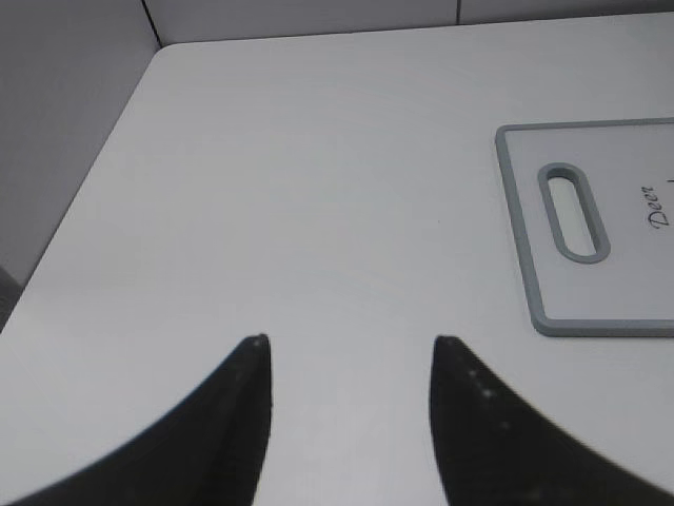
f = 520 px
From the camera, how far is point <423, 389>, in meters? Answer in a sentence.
Point <423, 389> is at a depth of 0.342 m.
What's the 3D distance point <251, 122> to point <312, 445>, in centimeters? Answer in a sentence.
distance from point <251, 122> to point <312, 445> is roughly 34.1 cm
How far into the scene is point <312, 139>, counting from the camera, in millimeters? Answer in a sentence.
The estimated depth of point <312, 139> from the camera is 518 mm.
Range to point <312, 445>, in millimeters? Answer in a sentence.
The distance from the camera to point <312, 445> is 326 mm.
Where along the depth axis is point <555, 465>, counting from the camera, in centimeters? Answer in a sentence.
Point <555, 465> sits 6.9 cm from the camera.
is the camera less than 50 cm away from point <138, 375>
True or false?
True
